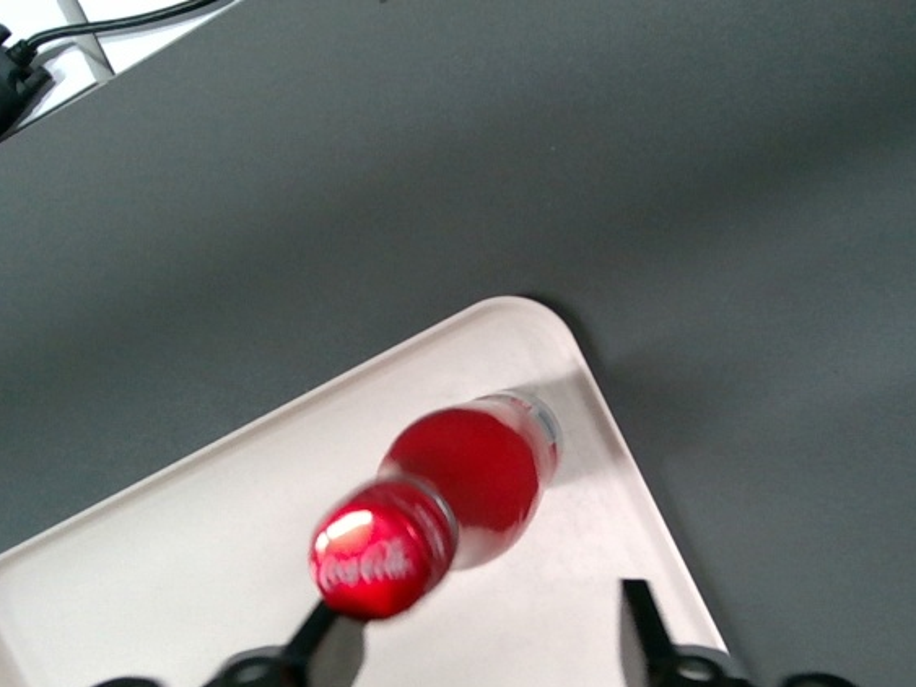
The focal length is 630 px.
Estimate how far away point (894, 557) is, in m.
0.292
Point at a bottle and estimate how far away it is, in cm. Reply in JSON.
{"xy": [451, 505], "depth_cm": 14.5}
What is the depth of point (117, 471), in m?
0.325
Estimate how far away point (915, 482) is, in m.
0.288
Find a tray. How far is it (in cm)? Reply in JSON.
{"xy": [493, 682], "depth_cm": 31.6}
